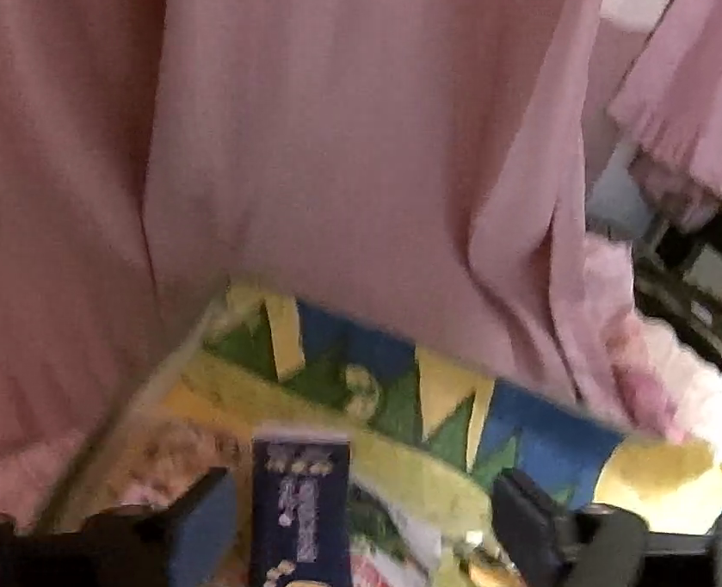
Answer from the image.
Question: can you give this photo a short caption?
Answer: gripper over a colourful printed surface by pink fabric

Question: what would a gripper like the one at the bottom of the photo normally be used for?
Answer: it's used for grabbing and holding things so they can be picked up or moved.

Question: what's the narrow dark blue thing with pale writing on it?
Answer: a small packet or sachet

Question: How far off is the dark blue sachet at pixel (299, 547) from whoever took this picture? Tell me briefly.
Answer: Depth: 0.212 metres.

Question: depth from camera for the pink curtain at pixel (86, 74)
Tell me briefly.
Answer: Looks like 0.292 metres.

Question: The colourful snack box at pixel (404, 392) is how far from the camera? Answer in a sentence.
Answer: I'd estimate 0.380 metres.

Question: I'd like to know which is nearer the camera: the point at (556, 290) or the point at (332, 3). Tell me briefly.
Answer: Going with the point at (332, 3).

